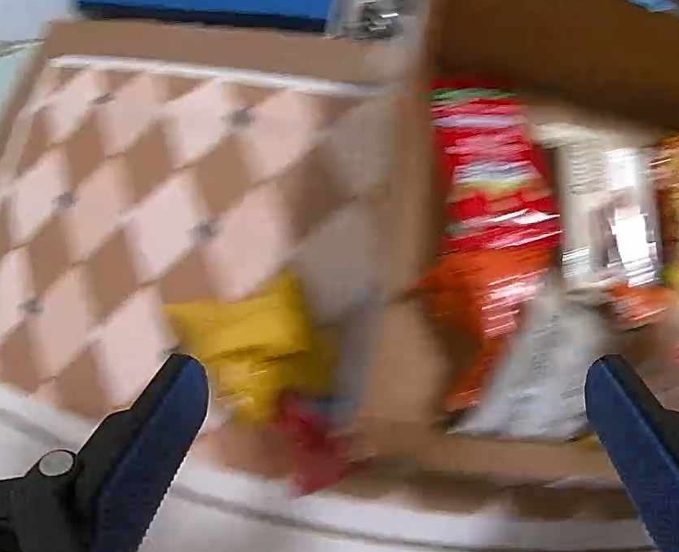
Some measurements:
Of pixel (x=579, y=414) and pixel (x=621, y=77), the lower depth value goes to pixel (x=579, y=414).
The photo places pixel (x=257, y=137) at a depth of thirteen inches.
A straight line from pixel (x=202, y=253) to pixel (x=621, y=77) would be twelve inches long.
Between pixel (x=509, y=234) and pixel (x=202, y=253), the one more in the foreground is pixel (x=509, y=234).
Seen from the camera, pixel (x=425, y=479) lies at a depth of eleven inches.
